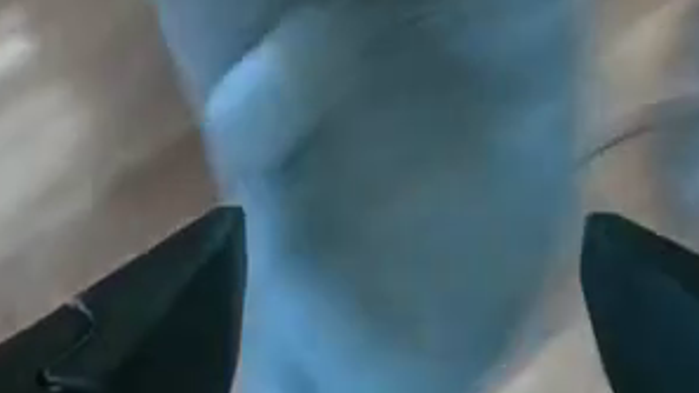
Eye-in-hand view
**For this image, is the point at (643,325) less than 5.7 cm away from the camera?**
no

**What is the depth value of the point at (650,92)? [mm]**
364 mm

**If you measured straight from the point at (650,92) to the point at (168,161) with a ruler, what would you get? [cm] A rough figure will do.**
24 cm

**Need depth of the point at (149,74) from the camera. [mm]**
242 mm

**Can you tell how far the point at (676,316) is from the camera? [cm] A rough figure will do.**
8 cm

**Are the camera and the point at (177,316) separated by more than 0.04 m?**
yes

